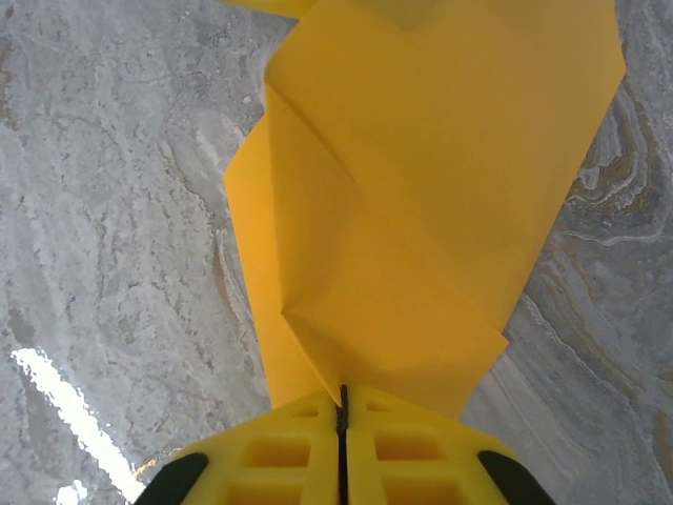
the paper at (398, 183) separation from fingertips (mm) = 64
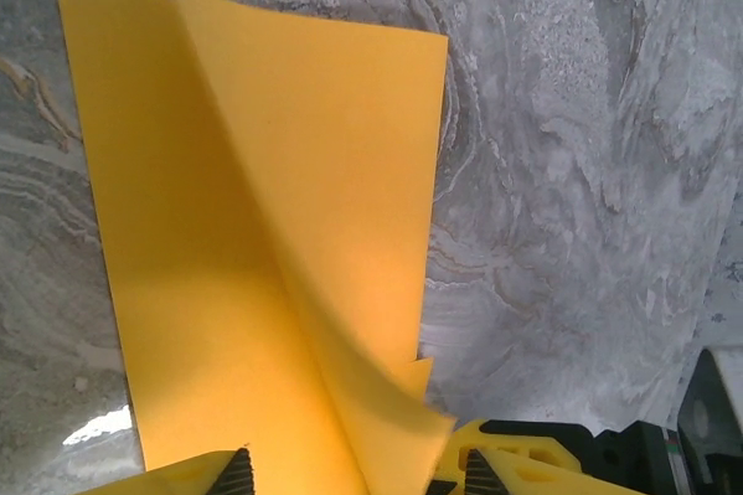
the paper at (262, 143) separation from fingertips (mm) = 75
